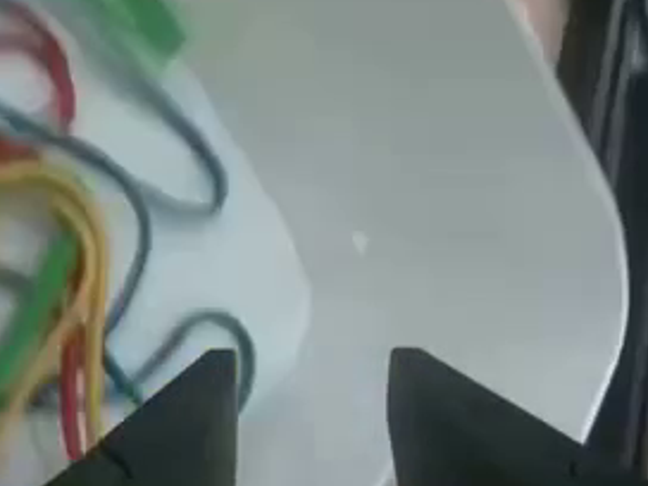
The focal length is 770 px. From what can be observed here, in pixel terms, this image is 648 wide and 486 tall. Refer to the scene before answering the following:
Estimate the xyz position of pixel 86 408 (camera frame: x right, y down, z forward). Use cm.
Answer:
(-4.9, 3.4, 15.7)

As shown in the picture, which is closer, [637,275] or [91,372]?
[91,372]

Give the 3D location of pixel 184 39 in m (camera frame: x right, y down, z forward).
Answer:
(-0.034, -0.050, 0.187)

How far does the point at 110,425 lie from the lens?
0.525 feet

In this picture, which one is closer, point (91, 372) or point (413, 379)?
point (413, 379)

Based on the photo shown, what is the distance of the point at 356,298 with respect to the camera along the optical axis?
20.2 cm

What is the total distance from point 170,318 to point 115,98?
5.1 centimetres

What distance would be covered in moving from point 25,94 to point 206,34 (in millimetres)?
48

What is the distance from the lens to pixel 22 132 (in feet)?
0.51

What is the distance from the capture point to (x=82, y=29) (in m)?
0.17

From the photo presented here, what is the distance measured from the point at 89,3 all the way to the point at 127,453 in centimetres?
12.9

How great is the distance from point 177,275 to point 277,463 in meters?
0.05

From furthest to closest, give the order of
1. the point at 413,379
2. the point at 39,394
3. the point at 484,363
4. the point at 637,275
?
1. the point at 637,275
2. the point at 484,363
3. the point at 39,394
4. the point at 413,379

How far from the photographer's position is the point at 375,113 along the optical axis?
18.5 centimetres

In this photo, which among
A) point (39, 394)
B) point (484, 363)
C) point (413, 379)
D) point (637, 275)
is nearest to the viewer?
point (413, 379)

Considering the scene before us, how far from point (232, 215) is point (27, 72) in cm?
5.9

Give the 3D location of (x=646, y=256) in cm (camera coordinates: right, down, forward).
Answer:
(12.8, 0.5, 32.7)

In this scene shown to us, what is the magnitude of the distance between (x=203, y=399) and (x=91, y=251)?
0.09 metres

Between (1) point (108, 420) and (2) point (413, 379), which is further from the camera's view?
(1) point (108, 420)

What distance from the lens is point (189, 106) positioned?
0.19 metres

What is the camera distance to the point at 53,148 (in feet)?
0.53

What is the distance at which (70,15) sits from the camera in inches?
6.61

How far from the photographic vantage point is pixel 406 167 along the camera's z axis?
7.44 inches
